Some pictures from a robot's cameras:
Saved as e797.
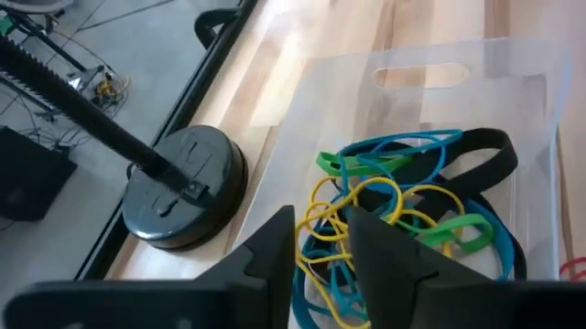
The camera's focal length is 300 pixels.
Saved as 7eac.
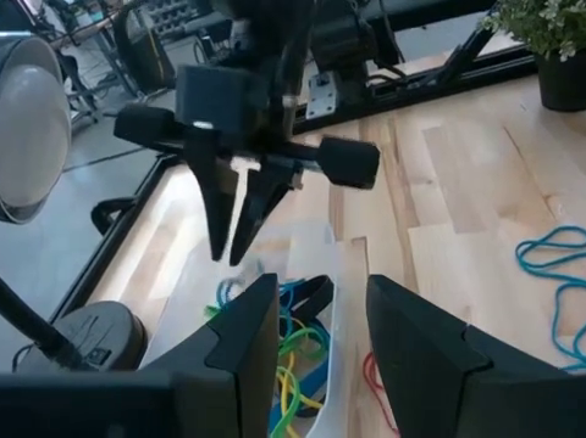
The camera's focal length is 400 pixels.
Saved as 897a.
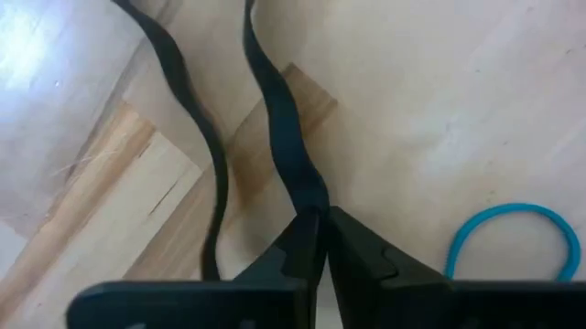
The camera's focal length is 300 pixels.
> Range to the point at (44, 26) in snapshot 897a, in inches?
About 4.4 in.
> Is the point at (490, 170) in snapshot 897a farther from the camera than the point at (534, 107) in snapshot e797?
No.
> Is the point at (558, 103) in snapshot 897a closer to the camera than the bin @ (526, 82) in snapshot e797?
Yes.
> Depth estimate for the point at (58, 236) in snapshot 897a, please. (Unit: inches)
About 5.1 in.
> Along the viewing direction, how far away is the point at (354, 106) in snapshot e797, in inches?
About 11.0 in.
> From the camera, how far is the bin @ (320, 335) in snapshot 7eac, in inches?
About 12.9 in.
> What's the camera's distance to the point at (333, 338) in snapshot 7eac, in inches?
About 12.9 in.
